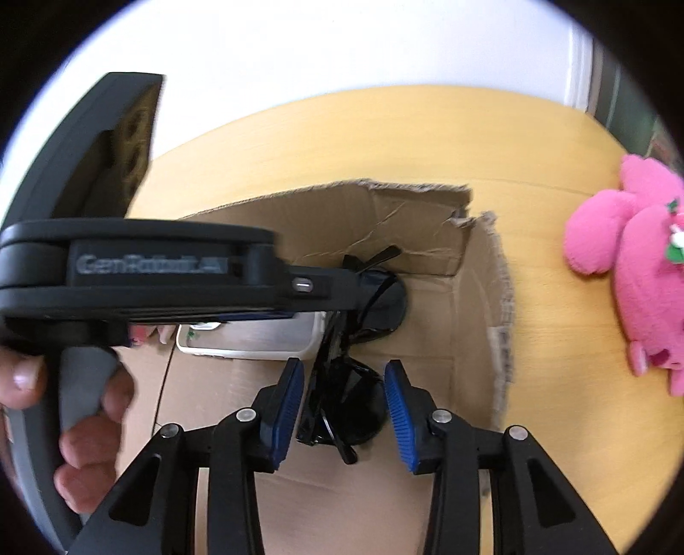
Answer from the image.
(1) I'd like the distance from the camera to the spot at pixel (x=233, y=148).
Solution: Approximately 45.3cm.
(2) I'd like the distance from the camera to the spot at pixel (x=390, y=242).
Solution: Approximately 16.9cm.
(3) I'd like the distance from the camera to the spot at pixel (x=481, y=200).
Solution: Approximately 23.7cm.
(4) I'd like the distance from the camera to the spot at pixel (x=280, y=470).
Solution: Approximately 15.3cm.
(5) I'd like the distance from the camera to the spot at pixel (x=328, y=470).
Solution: Approximately 14.8cm.
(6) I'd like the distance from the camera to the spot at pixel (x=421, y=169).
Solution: Approximately 27.8cm.
